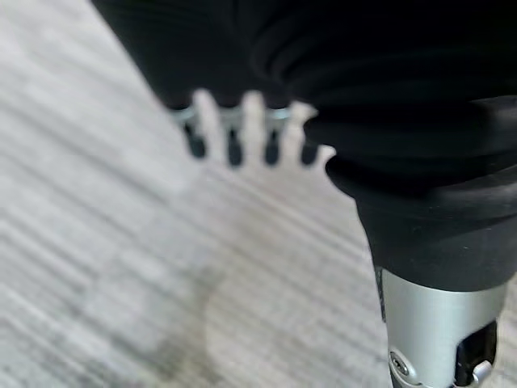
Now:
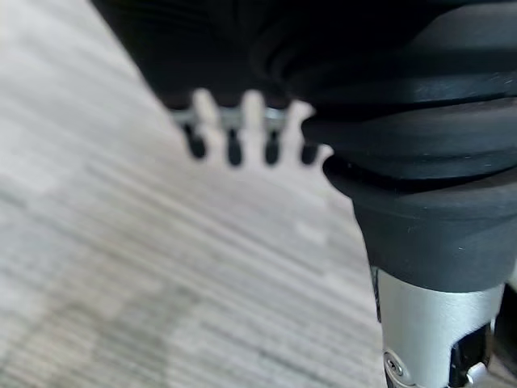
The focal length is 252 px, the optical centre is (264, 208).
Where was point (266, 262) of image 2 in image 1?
hidden
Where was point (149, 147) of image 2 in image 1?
hidden
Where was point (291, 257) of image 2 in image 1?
hidden
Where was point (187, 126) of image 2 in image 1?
on the gripper
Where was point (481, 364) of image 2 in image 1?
on the gripper
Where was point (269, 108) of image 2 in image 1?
on the gripper
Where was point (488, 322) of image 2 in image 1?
on the gripper
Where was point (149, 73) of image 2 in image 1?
on the gripper
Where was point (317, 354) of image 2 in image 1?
hidden
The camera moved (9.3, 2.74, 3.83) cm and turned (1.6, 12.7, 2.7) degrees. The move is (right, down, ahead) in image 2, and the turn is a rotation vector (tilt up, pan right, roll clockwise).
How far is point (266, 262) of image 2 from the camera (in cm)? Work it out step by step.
Same point in image 1: hidden, so can't triangulate
Depth by eye ≈ 34.5 cm
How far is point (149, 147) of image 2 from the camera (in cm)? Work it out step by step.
Same point in image 1: hidden, so can't triangulate
Depth by eye ≈ 34.6 cm
